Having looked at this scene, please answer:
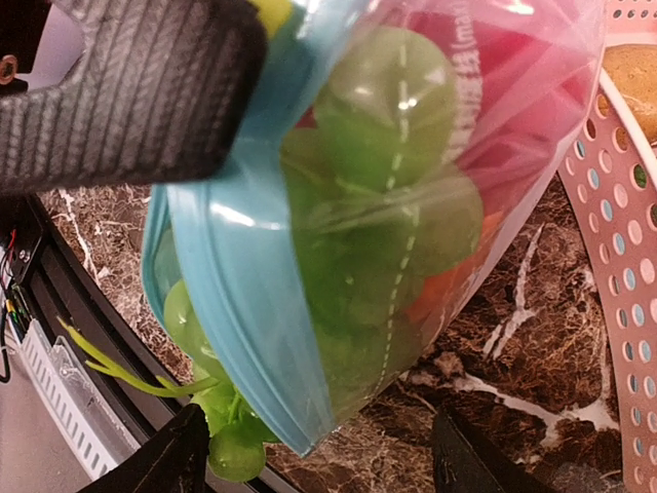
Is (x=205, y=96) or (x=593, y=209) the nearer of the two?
(x=205, y=96)

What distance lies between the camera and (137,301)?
0.217 m

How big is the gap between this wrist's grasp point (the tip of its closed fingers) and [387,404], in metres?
0.072

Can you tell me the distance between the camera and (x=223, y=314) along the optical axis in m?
0.043

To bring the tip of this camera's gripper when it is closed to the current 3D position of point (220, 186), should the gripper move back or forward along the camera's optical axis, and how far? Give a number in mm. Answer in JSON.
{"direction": "back", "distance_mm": 57}

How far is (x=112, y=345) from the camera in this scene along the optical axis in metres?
0.214

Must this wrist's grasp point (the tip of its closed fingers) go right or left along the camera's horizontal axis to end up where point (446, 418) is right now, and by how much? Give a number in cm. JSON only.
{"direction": "right", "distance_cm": 3.5}

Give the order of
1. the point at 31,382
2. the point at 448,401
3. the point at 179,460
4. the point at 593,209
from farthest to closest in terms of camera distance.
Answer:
the point at 31,382, the point at 448,401, the point at 593,209, the point at 179,460

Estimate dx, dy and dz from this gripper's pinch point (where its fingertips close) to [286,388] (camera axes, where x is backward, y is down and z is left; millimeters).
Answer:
(37, -28, 6)

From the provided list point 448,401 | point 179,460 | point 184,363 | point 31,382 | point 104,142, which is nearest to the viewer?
point 104,142

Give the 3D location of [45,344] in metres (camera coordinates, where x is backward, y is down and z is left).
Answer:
(-0.237, 0.086, 0.241)

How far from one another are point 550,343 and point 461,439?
99mm

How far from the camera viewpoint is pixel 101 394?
0.669ft

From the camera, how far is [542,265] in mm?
148

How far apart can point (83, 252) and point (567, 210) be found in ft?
1.126

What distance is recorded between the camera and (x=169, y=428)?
0.246 feet

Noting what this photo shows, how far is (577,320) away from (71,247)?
0.368 meters

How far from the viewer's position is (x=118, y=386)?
203 millimetres

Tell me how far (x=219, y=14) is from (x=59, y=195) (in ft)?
1.231

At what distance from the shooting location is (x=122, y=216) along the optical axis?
0.803 ft

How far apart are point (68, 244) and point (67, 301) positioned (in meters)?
0.053

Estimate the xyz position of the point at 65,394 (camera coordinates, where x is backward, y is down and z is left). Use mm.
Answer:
(-216, 119, 205)

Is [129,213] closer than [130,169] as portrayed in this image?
No

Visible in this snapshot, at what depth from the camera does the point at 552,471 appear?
118 mm

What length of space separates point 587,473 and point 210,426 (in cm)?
17.4

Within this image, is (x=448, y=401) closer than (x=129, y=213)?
Yes

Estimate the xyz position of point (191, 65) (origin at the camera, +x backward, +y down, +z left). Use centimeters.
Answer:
(-2.3, -1.4, 1.0)
